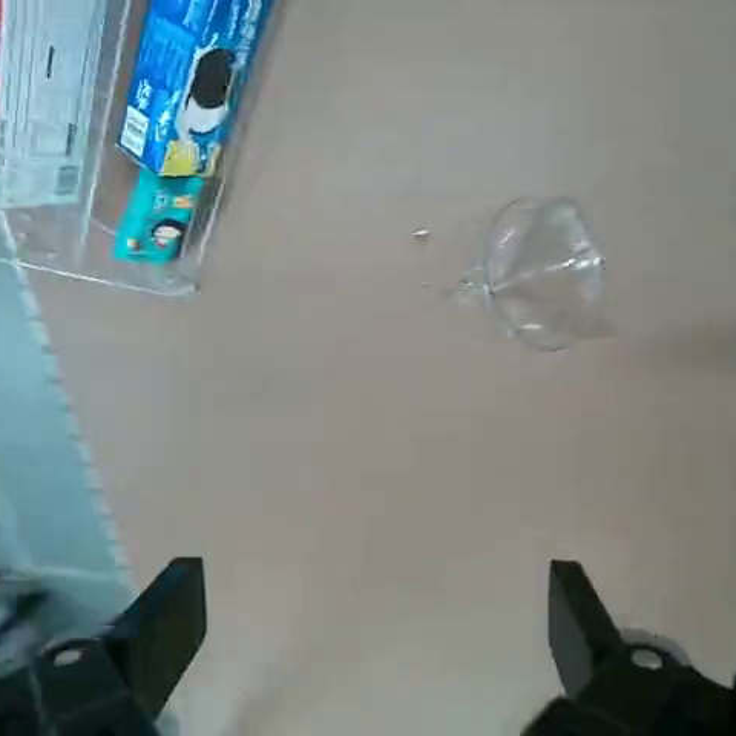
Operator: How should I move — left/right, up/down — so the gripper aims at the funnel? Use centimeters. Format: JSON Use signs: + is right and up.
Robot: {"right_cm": 10.5, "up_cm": 9.0}
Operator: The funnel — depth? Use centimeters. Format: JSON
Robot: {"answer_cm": 47.8}
